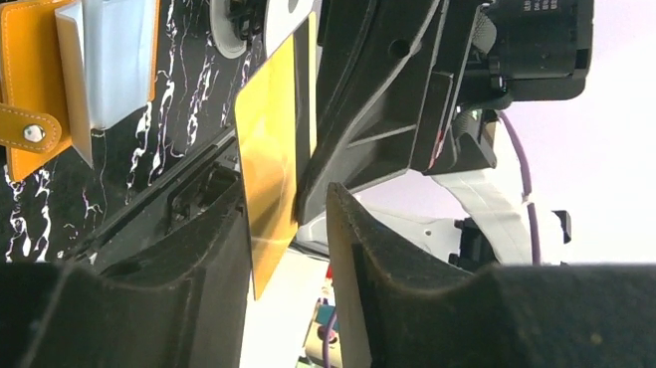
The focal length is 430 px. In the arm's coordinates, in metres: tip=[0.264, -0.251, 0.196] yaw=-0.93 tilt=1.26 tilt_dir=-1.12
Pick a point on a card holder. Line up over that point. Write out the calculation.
Card holder: pixel (32, 80)
Going straight down, the gripper lands: left of the picture
Error right in the picture ≈ 0.035 m
Error up in the picture ≈ -0.054 m
Picture right, in the arm's axes = (cos(yaw), sin(yaw)) = (cos(-0.93), sin(-0.93)) = (0.598, -0.802)
Picture up, in the arm's axes = (-sin(yaw), cos(yaw)) = (0.802, 0.598)
Move = error right * picture right + error up * picture up = 0.035 * (0.598, -0.802) + (-0.054) * (0.802, 0.598) = (-0.022, -0.060) m
Goal = tip + move = (0.264, -0.251) + (-0.022, -0.060) = (0.242, -0.311) m
Distance to move = sqrt((-0.022)^2 + (-0.060)^2) = 0.064 m
Lined up to begin with (within 0.02 m)? 0.064 >= 0.02, so no
